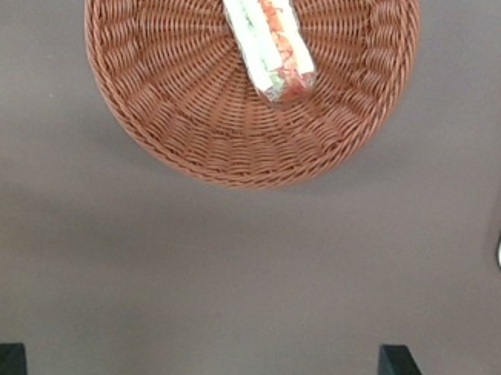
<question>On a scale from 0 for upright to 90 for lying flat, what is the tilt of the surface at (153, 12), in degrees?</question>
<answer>88</answer>
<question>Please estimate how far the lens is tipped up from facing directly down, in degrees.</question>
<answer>18</answer>
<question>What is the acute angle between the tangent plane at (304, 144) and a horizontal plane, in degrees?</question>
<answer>49</answer>
